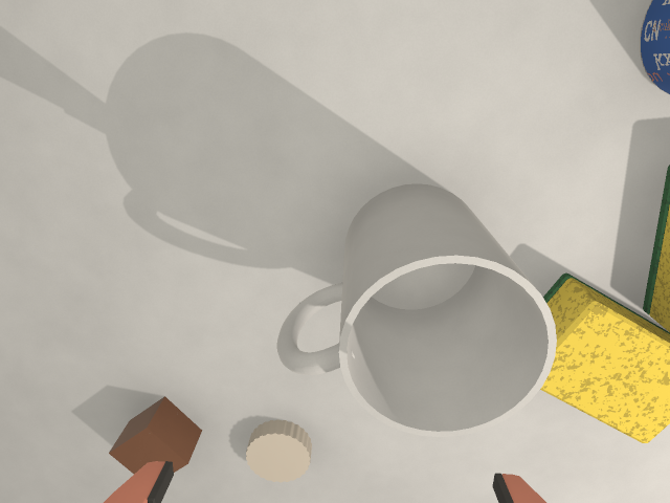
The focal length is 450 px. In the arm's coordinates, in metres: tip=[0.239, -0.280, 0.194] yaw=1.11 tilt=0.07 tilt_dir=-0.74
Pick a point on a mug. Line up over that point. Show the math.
Mug: at (429, 319)
Going straight down, the gripper lands at: (343, 280)
Error right in the picture: about 0.052 m
Error up in the picture: about -0.014 m
Picture right, in the arm's axes = (cos(yaw), sin(yaw)) = (cos(1.11), sin(1.11)) = (0.445, 0.896)
Picture up, in the arm's axes = (-sin(yaw), cos(yaw)) = (-0.896, 0.445)
Move = error right * picture right + error up * picture up = 0.052 * (0.445, 0.896) + (-0.014) * (-0.896, 0.445) = (0.036, 0.040) m
Goal = tip + move = (0.239, -0.280) + (0.036, 0.040) = (0.275, -0.240) m
Length of the move = sqrt(0.036^2 + 0.040^2) = 0.054 m
Lined up before the move (within 0.02 m)? 0.054 >= 0.02, so no
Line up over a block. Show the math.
Block: at (157, 438)
Going straight down, the gripper lands at: (343, 280)
Error right in the picture: about -0.118 m
Error up in the picture: about -0.104 m
Picture right, in the arm's axes = (cos(yaw), sin(yaw)) = (cos(1.11), sin(1.11)) = (0.445, 0.896)
Picture up, in the arm's axes = (-sin(yaw), cos(yaw)) = (-0.896, 0.445)
Move = error right * picture right + error up * picture up = -0.118 * (0.445, 0.896) + (-0.104) * (-0.896, 0.445) = (0.041, -0.152) m
Goal = tip + move = (0.239, -0.280) + (0.041, -0.152) = (0.280, -0.432) m
Length of the move = sqrt(0.041^2 + (-0.152)^2) = 0.157 m
Lined up before the move (within 0.02 m)? 0.157 >= 0.02, so no
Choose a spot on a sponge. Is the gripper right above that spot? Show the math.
Sponge: at (608, 361)
Going straight down, the gripper lands at: (343, 280)
Error right in the picture: about 0.148 m
Error up in the picture: about -0.024 m
Picture right, in the arm's axes = (cos(yaw), sin(yaw)) = (cos(1.11), sin(1.11)) = (0.445, 0.896)
Picture up, in the arm's axes = (-sin(yaw), cos(yaw)) = (-0.896, 0.445)
Move = error right * picture right + error up * picture up = 0.148 * (0.445, 0.896) + (-0.024) * (-0.896, 0.445) = (0.087, 0.122) m
Goal = tip + move = (0.239, -0.280) + (0.087, 0.122) = (0.326, -0.158) m
Length of the move = sqrt(0.087^2 + 0.122^2) = 0.150 m
Lined up (within 0.02 m)? 0.150 >= 0.02, so no
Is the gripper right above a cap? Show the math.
Cap: at (278, 451)
Going straight down, the gripper lands at: (343, 280)
Error right in the picture: about -0.042 m
Error up in the picture: about -0.128 m
Picture right, in the arm's axes = (cos(yaw), sin(yaw)) = (cos(1.11), sin(1.11)) = (0.445, 0.896)
Picture up, in the arm's axes = (-sin(yaw), cos(yaw)) = (-0.896, 0.445)
Move = error right * picture right + error up * picture up = -0.042 * (0.445, 0.896) + (-0.128) * (-0.896, 0.445) = (0.096, -0.095) m
Goal = tip + move = (0.239, -0.280) + (0.096, -0.095) = (0.335, -0.375) m
Length of the move = sqrt(0.096^2 + (-0.095)^2) = 0.135 m
Lined up (within 0.02 m)? 0.135 >= 0.02, so no
